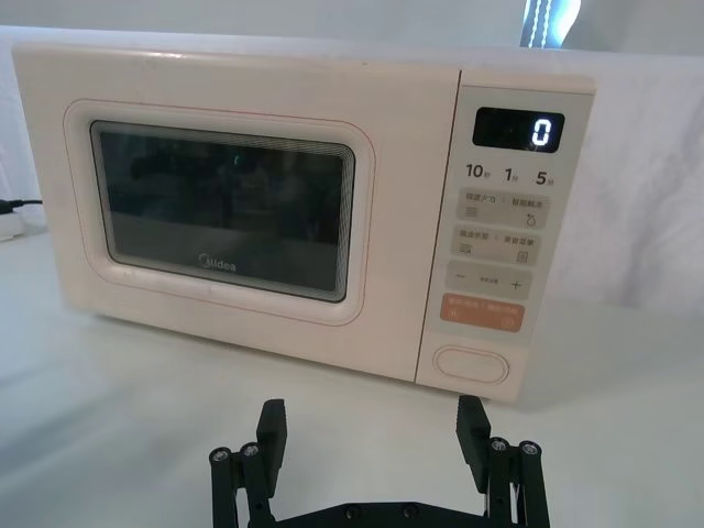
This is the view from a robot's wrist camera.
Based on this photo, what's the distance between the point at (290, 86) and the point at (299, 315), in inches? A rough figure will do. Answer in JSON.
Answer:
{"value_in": 7}
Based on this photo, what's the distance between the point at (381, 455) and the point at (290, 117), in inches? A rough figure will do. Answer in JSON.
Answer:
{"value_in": 10}
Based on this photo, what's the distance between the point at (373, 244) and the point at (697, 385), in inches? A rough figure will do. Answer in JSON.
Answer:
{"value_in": 14}
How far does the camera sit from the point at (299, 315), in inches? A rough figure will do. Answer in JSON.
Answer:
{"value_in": 14}
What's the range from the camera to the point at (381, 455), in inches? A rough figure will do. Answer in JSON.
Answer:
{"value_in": 12}
